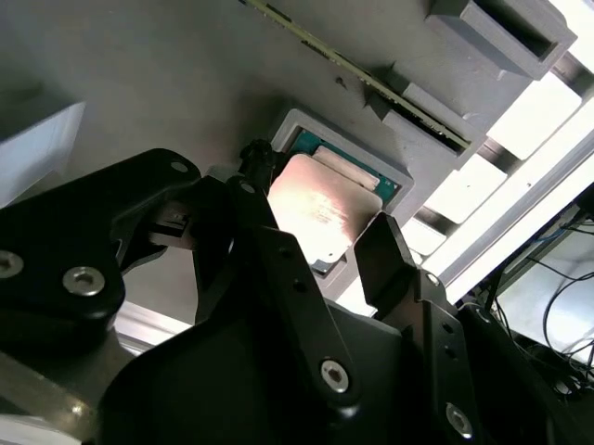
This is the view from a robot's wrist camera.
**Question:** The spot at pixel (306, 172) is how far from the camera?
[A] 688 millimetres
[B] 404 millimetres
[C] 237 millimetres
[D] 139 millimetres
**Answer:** D

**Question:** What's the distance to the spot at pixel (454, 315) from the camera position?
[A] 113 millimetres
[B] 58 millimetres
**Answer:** A

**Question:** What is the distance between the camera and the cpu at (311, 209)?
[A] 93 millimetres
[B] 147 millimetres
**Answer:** B

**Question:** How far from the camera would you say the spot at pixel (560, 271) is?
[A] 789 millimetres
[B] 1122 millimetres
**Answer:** B

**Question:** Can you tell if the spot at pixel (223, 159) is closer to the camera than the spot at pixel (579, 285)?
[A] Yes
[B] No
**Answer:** A

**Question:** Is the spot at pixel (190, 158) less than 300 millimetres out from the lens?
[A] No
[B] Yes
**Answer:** B

